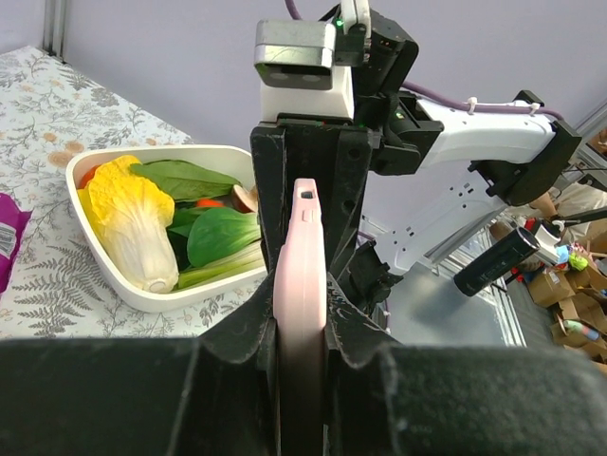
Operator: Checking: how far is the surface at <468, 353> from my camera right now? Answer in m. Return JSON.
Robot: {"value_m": 0.033}
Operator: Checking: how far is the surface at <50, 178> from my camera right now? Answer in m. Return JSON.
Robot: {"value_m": 0.571}
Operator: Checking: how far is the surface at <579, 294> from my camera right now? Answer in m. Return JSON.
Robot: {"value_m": 3.041}
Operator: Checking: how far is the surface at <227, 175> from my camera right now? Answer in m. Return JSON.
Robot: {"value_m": 0.724}
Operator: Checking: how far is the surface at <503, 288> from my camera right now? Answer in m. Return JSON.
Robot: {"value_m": 1.084}
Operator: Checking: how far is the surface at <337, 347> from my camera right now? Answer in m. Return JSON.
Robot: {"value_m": 0.073}
